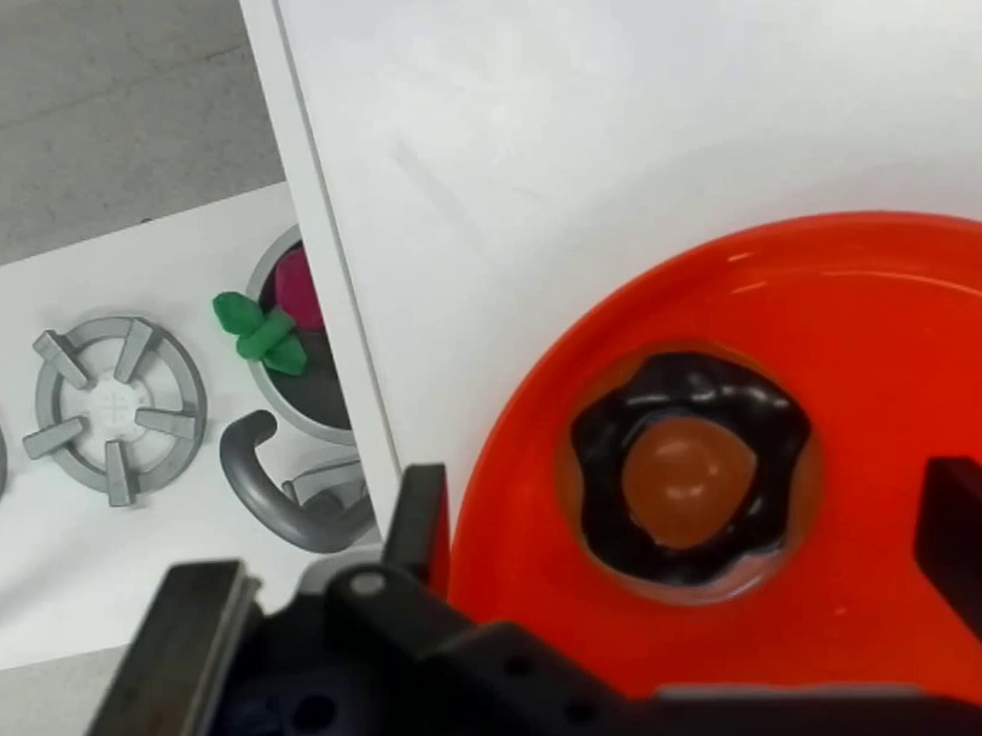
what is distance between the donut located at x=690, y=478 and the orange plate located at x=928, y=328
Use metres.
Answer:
That's roughly 0.064 meters.
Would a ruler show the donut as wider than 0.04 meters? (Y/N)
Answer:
Y.
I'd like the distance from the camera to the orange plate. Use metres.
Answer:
Depth: 0.203 meters.
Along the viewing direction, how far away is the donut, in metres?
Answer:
Somewhere near 0.203 meters.
